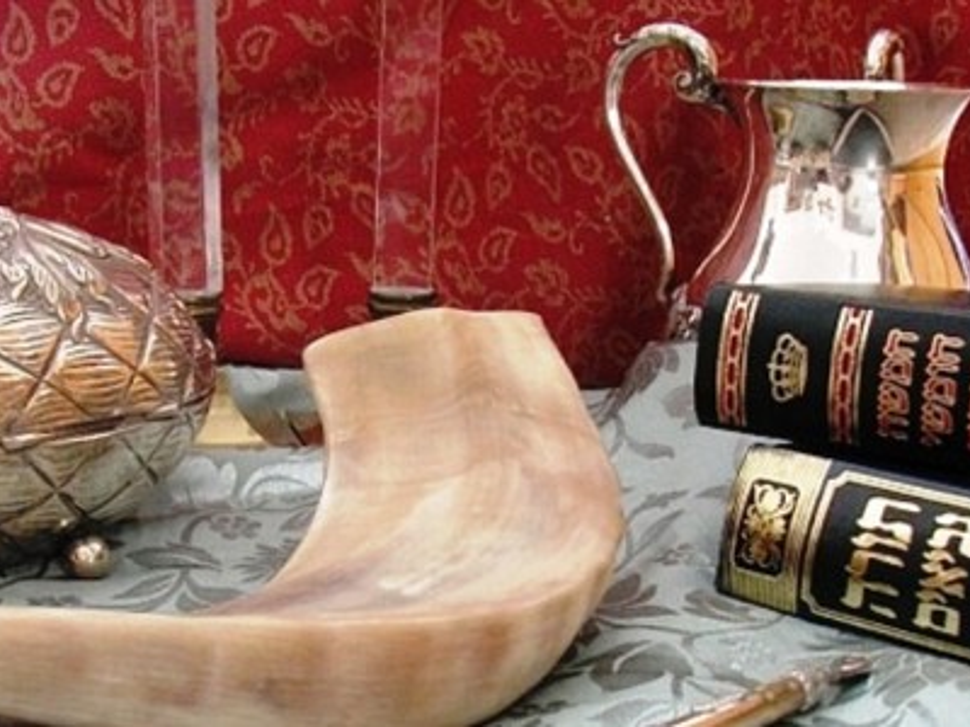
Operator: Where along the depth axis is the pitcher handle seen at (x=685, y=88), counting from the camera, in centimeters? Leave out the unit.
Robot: 101.1
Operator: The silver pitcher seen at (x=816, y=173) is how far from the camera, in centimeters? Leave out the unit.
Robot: 97.0
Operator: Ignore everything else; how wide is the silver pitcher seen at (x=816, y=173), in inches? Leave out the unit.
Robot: 5.0
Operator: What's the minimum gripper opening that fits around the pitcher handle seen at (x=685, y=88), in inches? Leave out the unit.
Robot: 1.7
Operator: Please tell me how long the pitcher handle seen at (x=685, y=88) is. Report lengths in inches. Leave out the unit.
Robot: 4.1
